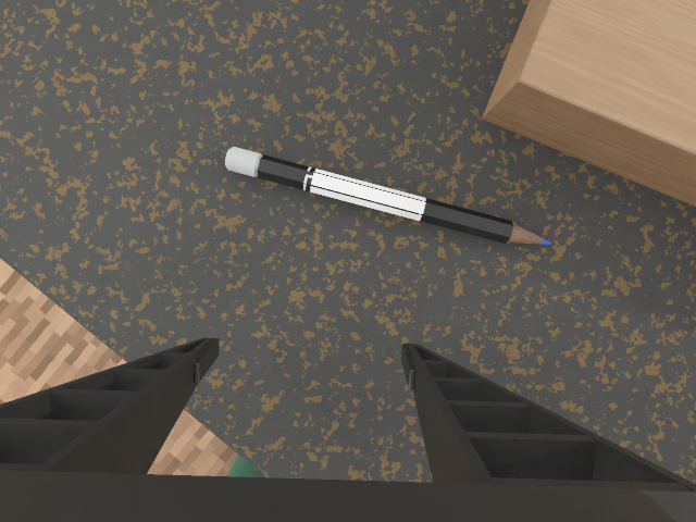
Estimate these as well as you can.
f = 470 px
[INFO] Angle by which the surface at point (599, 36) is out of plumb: 90°
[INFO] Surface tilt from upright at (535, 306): 90°
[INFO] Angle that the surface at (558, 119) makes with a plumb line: 0°
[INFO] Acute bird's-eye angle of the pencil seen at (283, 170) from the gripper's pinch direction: 13°
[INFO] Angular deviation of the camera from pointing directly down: 1°
